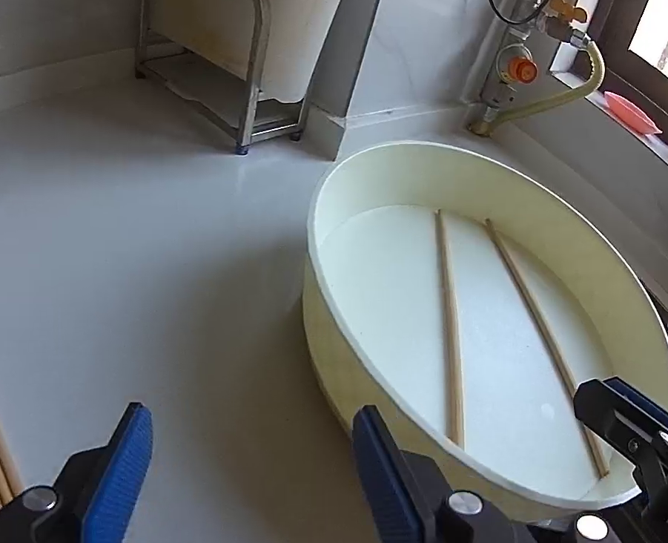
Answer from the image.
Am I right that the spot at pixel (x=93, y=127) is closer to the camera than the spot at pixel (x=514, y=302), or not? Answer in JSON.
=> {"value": false}
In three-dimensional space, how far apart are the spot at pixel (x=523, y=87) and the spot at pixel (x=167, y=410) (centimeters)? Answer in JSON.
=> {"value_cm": 61.3}
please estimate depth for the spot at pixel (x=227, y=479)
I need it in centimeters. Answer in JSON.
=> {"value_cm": 20.8}
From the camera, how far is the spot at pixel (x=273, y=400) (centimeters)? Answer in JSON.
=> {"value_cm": 24.9}
